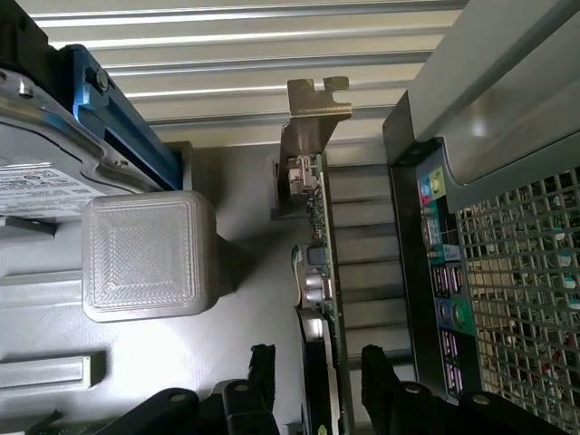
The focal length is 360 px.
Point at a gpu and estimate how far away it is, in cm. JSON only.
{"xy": [318, 227], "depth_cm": 15.8}
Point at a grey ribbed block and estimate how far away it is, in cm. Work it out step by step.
Location: (149, 253)
Edges: (81, 261), (217, 250)
Size in the image = √((217 - 81)² + (261 - 250)²) = 136 px
Actual size ≈ 3.0 cm
Distance from the camera = focal length · actual size / size in the image = 360 · 3.0 / 136 = 7.9 cm
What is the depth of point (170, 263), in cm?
7.7
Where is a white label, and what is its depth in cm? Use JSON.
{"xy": [36, 171], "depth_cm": 12.3}
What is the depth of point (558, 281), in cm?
11.4
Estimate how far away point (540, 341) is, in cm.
12.5
